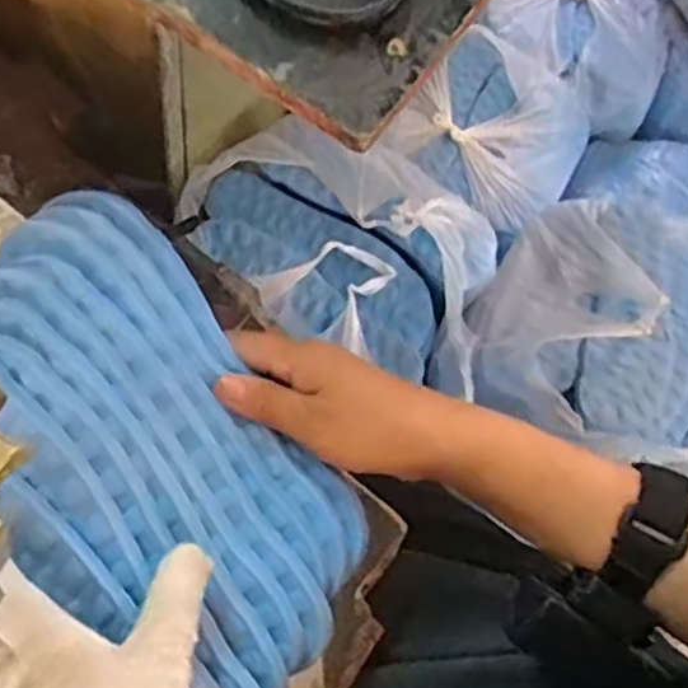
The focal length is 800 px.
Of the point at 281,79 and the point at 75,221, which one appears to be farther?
the point at 75,221

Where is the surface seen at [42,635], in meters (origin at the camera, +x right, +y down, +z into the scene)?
(-0.123, 0.119, 0.322)

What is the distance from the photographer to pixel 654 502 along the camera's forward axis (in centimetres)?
37.2

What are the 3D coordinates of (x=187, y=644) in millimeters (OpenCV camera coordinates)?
(-65, 124, 330)

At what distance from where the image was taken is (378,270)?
2.473 feet

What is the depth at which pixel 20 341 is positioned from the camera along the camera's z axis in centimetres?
39.4

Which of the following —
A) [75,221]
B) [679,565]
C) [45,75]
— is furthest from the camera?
[45,75]

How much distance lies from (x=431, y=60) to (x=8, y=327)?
0.243 m

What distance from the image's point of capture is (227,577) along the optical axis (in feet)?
1.257

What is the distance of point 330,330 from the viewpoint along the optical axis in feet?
2.386

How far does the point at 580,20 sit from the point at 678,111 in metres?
0.189

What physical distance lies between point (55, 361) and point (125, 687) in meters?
0.160

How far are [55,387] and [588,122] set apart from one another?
0.908 metres

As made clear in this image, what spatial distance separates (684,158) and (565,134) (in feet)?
0.592

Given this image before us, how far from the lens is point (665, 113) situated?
1169 mm

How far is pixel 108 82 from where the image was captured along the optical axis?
0.646m

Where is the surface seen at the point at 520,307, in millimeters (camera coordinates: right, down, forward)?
(173, -36, 807)

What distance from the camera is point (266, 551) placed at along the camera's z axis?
0.390 meters

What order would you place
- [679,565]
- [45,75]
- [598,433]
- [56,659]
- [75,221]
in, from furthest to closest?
[598,433] > [45,75] > [75,221] > [679,565] > [56,659]

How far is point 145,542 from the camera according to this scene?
0.382 m

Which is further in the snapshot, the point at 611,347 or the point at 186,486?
the point at 611,347

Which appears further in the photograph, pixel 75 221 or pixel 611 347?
pixel 611 347

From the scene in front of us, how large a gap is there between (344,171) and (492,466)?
429 millimetres
